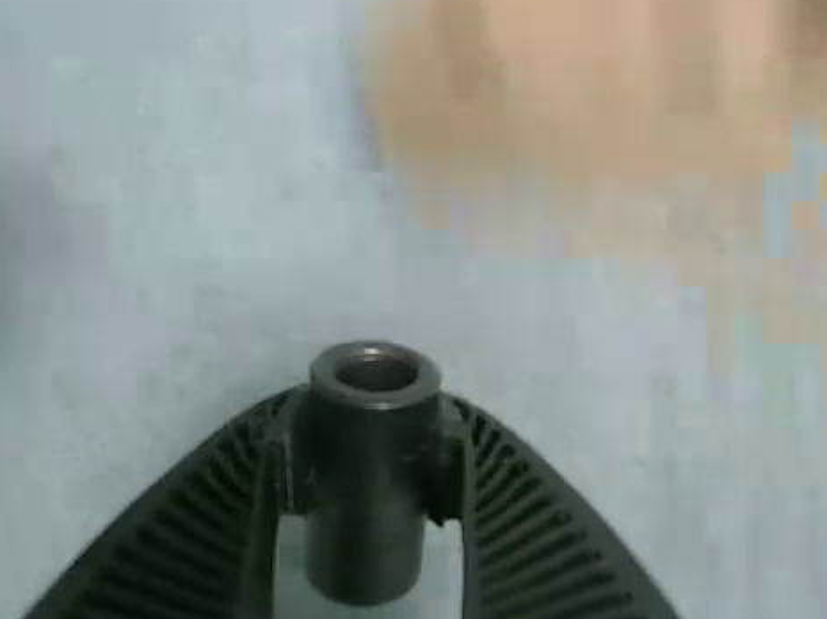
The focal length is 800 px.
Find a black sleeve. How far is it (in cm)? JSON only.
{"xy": [367, 491], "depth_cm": 11.3}
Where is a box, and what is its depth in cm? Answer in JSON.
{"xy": [644, 27], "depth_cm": 31.3}
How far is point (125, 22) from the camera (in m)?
0.379
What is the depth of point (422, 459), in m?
0.114
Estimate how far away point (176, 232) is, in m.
0.278
